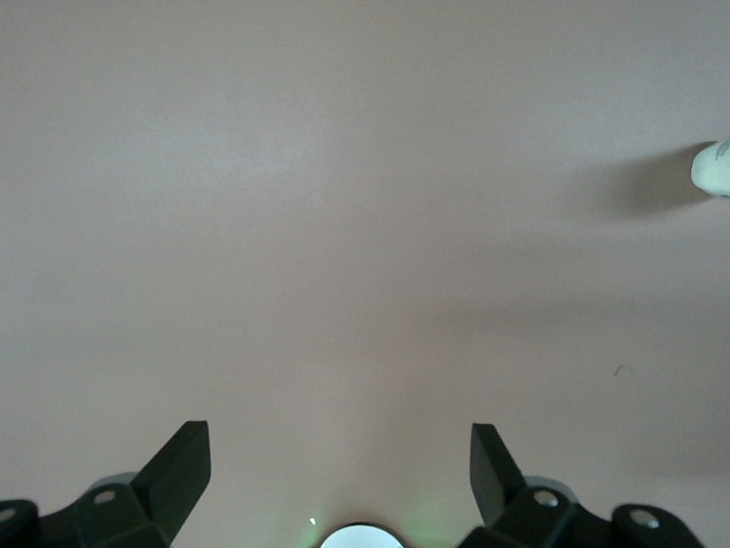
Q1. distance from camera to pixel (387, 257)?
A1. Roughly 0.619 m

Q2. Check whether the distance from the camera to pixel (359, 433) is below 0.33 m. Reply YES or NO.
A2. NO

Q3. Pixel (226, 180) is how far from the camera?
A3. Roughly 0.609 m

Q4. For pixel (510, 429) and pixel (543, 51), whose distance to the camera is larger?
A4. Pixel (510, 429)

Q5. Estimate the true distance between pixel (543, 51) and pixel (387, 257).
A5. Roughly 0.331 m

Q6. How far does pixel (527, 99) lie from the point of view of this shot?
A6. Roughly 0.574 m

